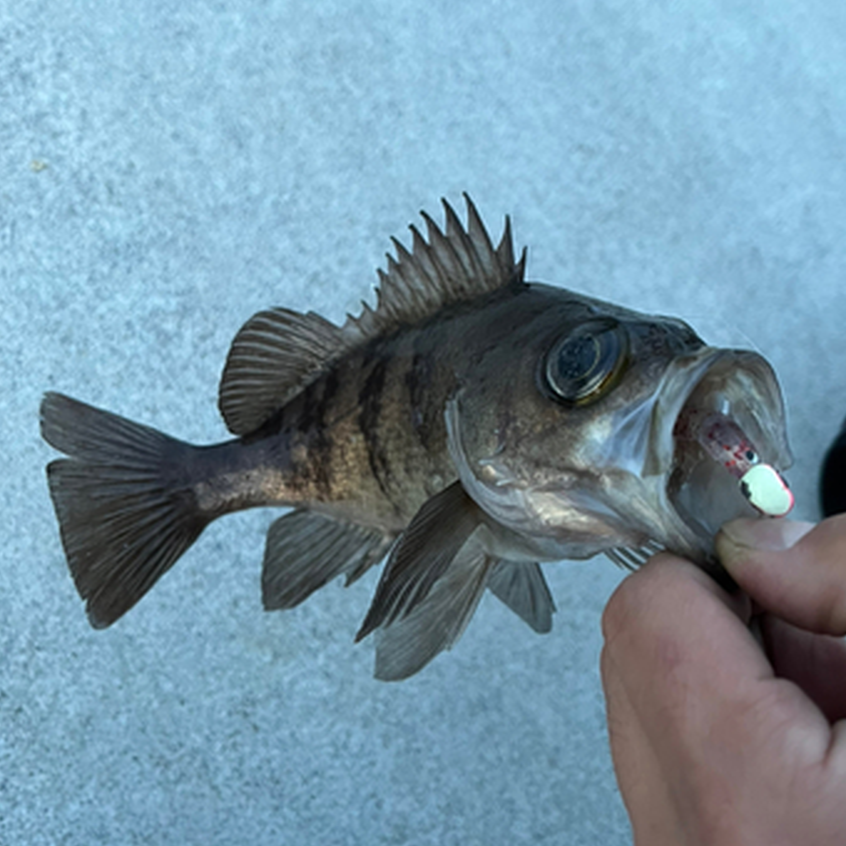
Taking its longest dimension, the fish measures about 14.5 centimeters.
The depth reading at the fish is 28.0 centimeters.
